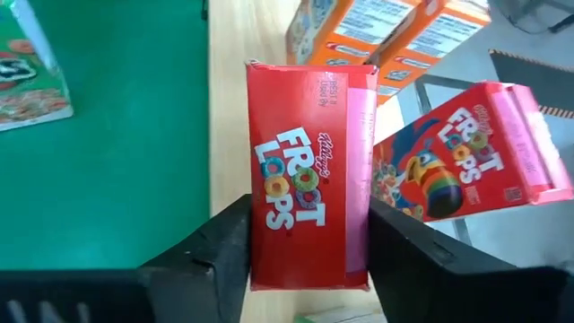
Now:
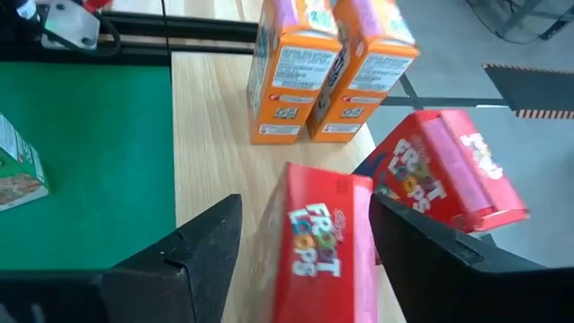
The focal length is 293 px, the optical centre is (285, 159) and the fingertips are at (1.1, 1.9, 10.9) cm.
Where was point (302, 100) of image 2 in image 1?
[358, 53]
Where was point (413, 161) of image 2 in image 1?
[470, 131]
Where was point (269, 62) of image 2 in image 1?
[337, 5]
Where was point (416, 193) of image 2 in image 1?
[466, 162]
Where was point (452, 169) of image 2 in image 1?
[515, 142]
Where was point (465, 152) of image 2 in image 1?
[530, 129]
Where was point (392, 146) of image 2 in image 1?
[447, 114]
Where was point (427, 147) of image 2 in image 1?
[492, 118]
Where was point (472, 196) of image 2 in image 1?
[531, 171]
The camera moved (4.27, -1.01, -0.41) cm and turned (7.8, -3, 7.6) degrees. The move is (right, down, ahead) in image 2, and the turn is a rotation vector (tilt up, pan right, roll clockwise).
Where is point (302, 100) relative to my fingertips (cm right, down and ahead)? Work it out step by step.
Same point in image 1: (358, 53)
Lens distortion: small
With the camera's turn undone = (358, 53) rotated by (-7.8, 3, -7.6) degrees = (359, 86)
Parallax in x = 359 − 302 = 57 px
Pixels from centre = 359 − 285 = 74 px
Depth = (focal length × move right − pixels from centre × move ahead) ÷ parallax = (293 × 4.27 − 74 × (-0.41)) ÷ 57 = (1251.11 − (-30.34)) ÷ 57 = 1281.45 ÷ 57 = 22.5 cm
Right of the camera = (x − centre x) × depth ÷ focal length = (302 − 285) × 22.5 ÷ 293 = 1.3 cm
Down from the camera = (y − centre y) × depth ÷ focal length = (100 − 159) × 22.5 ÷ 293 = -4.5 cm
Offset = (right, down, depth) − fingertips = (1.3, -4.5, 22.5) − (1.1, 1.9, 10.9) = (0.2, -6.4, 11.6) cm
Between the fingers? no
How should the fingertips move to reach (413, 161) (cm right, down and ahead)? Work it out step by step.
Same point in image 1: (470, 131)
Lens distortion: small
With the camera's turn undone = (470, 131) rotated by (-7.8, 3, -7.6) degrees = (487, 145)
Parallax in x = 487 − 413 = 74 px
Pixels from centre = 487 − 285 = 202 px
Depth = (focal length × move right − pixels from centre × move ahead) ÷ parallax = (293 × 4.27 − 202 × (-0.41)) ÷ 74 = (1251.11 − (-82.82)) ÷ 74 = 1333.93 ÷ 74 = 18.0 cm
Right of the camera = (x − centre x) × depth ÷ focal length = (413 − 285) × 18.0 ÷ 293 = 7.9 cm
Down from the camera = (y − centre y) × depth ÷ focal length = (161 − 159) × 18.0 ÷ 293 = 0.1 cm
Offset = (right, down, depth) − fingertips = (7.9, 0.1, 18.0) − (1.1, 1.9, 10.9) = (6.8, -1.8, 7.1) cm
Between the fingers? no
